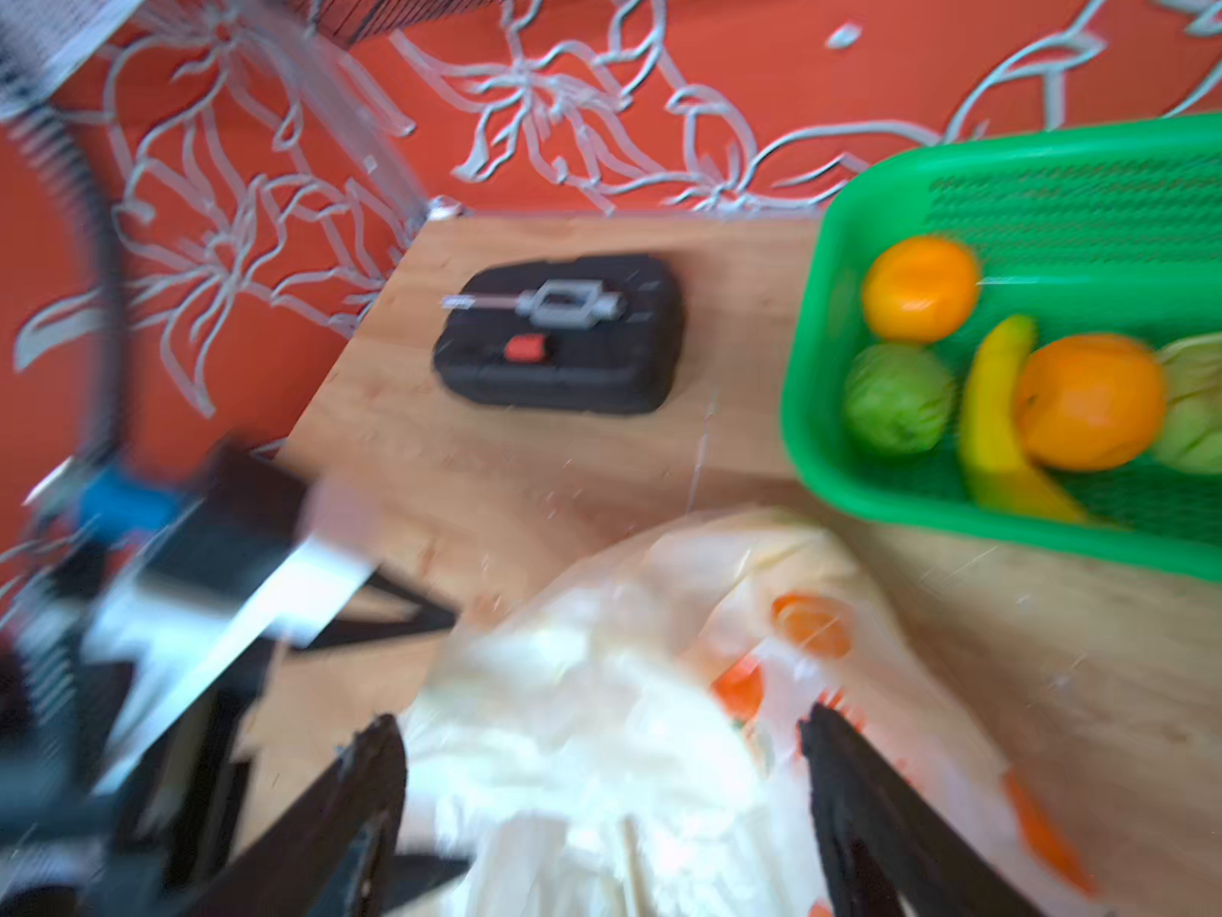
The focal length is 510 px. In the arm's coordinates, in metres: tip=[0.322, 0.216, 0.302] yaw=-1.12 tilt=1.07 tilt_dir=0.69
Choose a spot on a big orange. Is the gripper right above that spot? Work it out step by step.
Big orange: pixel (1090, 387)
Going straight down, the gripper lands at: (754, 764)
Error right in the image ~ 0.201 m
Error up in the image ~ 0.164 m
Image right, in the arm's axes = (cos(yaw), sin(yaw)) = (cos(-1.12), sin(-1.12)) = (0.436, -0.900)
Image up, in the arm's axes = (-sin(yaw), cos(yaw)) = (0.900, 0.436)
Move = error right * image right + error up * image up = 0.201 * (0.436, -0.900) + 0.164 * (0.900, 0.436) = (0.235, -0.109) m
Target = tip + move = (0.322, 0.216) + (0.235, -0.109) = (0.557, 0.107) m
Length of the move = sqrt(0.235**2 + (-0.109)**2) = 0.259 m
Lined up (within 0.02 m)? 0.259 >= 0.02, so no
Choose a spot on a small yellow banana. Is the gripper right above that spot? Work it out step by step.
Small yellow banana: pixel (1008, 482)
Going straight down, the gripper lands at: (754, 764)
Error right in the image ~ 0.160 m
Error up in the image ~ 0.136 m
Image right, in the arm's axes = (cos(yaw), sin(yaw)) = (cos(-1.12), sin(-1.12)) = (0.436, -0.900)
Image up, in the arm's axes = (-sin(yaw), cos(yaw)) = (0.900, 0.436)
Move = error right * image right + error up * image up = 0.160 * (0.436, -0.900) + 0.136 * (0.900, 0.436) = (0.192, -0.085) m
Target = tip + move = (0.322, 0.216) + (0.192, -0.085) = (0.514, 0.131) m
Length of the move = sqrt(0.192**2 + (-0.085)**2) = 0.210 m
Lined up (within 0.02 m)? 0.210 >= 0.02, so no
